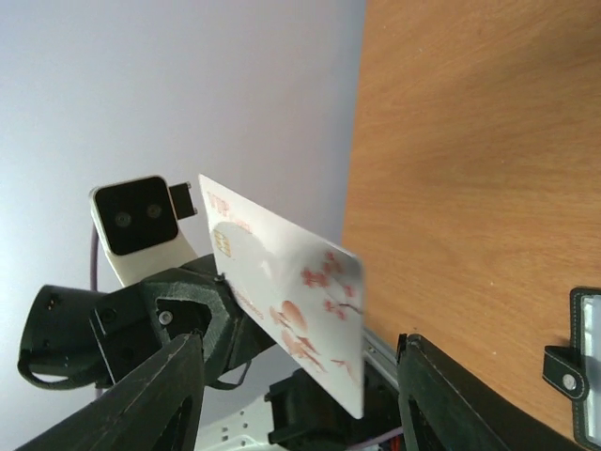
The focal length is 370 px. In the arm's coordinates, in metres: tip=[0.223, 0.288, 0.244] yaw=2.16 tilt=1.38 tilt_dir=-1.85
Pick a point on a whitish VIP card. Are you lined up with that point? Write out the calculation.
Whitish VIP card: at (295, 281)
Where the gripper would land if lowered vertically: (335, 354)
Gap right in the image ≈ -0.002 m
Gap up in the image ≈ 0.020 m
Image right, in the arm's axes = (cos(yaw), sin(yaw)) = (cos(2.16), sin(2.16)) = (-0.556, 0.831)
Image up, in the arm's axes = (-sin(yaw), cos(yaw)) = (-0.831, -0.556)
Move = gap right · image right + gap up · image up = -0.002 · (-0.556, 0.831) + 0.020 · (-0.831, -0.556) = (-0.016, -0.013) m
Target = tip + move = (0.223, 0.288) + (-0.016, -0.013) = (0.207, 0.275) m
Length of the move = √((-0.016)² + (-0.013)²) = 0.021 m
Lined up (within 0.02 m)? 0.021 ≥ 0.02, so no
